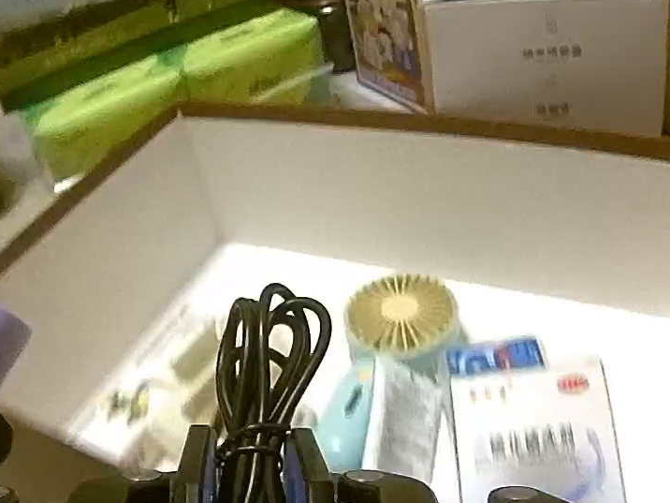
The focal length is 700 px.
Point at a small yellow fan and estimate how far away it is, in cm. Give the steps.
Pixel: (403, 316)
Edge pixels: (345, 318), (458, 318)
Apparent span = 458 - 345 = 113 px
True span ≈ 6.0 cm
Depth = focal length * true span / apparent span = 700 * 6.0 / 113 = 37.2 cm
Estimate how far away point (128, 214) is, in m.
0.424
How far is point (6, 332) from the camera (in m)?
0.198
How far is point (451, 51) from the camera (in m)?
0.330
